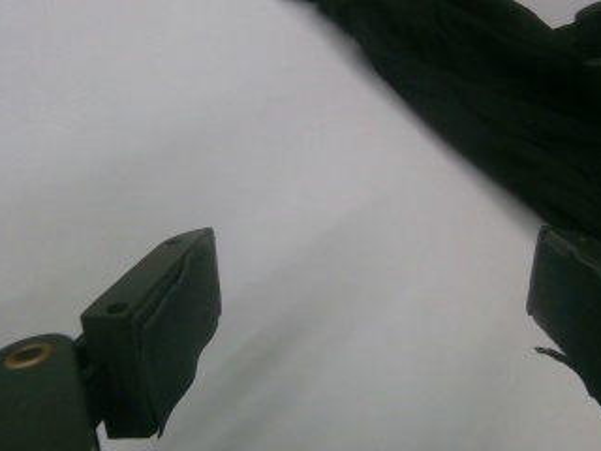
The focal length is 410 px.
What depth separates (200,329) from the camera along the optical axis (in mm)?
89

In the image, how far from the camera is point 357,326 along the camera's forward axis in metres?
0.163

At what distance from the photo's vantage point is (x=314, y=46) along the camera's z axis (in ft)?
0.835

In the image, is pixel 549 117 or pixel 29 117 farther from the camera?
pixel 549 117

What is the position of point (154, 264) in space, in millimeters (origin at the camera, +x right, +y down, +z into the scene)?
(-28, 8, 83)

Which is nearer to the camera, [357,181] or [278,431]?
[278,431]

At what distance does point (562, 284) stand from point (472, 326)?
0.099 meters

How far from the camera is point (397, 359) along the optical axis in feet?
0.519

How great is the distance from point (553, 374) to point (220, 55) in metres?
0.231

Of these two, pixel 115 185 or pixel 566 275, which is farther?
pixel 115 185

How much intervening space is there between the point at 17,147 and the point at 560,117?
294mm

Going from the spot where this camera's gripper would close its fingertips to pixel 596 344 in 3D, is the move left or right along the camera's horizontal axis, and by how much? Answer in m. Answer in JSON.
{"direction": "right", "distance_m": 0.036}

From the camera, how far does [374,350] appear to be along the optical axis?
0.159 meters

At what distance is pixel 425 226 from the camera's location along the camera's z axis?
0.640 feet

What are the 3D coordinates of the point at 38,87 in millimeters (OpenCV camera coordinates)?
(-119, -63, 196)

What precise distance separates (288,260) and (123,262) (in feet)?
0.207

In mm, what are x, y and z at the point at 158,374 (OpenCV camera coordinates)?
(-24, 26, 73)

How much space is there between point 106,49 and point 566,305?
0.233m

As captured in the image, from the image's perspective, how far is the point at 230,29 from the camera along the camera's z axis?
0.809 feet

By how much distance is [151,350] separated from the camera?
7.1 cm

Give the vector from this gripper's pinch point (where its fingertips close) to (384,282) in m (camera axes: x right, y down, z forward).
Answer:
(0.017, 0.017, 0.063)

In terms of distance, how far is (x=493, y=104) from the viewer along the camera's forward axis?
244 mm

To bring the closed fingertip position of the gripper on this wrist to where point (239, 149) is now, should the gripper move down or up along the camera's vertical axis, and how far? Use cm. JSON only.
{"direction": "up", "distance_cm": 4.4}

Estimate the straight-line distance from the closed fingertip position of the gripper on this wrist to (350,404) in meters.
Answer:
0.067

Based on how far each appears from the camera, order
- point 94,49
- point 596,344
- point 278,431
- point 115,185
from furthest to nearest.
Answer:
1. point 94,49
2. point 115,185
3. point 278,431
4. point 596,344

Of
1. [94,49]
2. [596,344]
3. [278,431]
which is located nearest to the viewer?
[596,344]

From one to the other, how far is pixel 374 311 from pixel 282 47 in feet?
0.551
